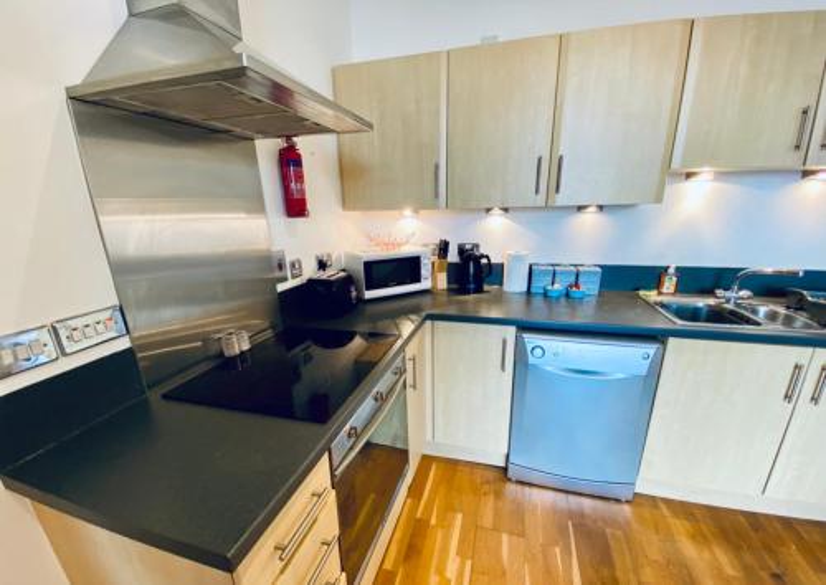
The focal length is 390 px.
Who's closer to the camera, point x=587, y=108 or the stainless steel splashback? The stainless steel splashback.
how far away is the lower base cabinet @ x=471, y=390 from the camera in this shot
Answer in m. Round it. About 1.8 m.
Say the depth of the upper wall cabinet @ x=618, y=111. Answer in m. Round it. About 1.6 m.
